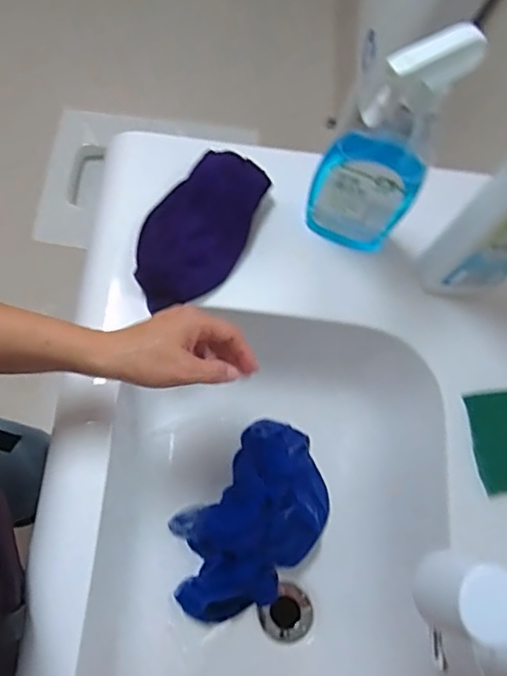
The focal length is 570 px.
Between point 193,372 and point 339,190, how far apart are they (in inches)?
9.82

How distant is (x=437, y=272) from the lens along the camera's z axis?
0.612m

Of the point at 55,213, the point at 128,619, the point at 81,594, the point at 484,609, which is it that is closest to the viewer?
the point at 484,609

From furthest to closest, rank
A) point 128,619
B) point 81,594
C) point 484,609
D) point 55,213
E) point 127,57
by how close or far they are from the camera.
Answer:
point 127,57
point 55,213
point 128,619
point 81,594
point 484,609

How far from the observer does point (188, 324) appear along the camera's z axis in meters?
0.459

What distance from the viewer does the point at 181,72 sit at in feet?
6.830

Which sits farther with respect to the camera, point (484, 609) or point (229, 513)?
point (229, 513)

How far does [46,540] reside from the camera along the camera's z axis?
0.510 meters

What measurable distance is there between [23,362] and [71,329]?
0.046 meters

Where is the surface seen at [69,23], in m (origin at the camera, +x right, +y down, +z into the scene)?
(-0.632, -1.074, 1.878)

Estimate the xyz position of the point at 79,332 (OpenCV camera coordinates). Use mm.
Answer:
(-140, -5, 440)

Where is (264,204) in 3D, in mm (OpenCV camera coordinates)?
(8, -145, 624)

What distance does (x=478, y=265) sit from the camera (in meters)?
0.574

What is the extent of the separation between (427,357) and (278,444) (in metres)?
0.188

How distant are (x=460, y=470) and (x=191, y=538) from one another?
0.934ft

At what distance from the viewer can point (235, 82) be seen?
2110 mm

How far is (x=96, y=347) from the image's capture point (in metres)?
0.434

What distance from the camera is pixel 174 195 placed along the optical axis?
60.6 cm

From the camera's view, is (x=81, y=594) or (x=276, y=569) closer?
(x=81, y=594)

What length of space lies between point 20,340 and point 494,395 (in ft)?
1.498

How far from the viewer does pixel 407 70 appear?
38.7 centimetres

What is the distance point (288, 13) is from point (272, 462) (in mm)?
1863
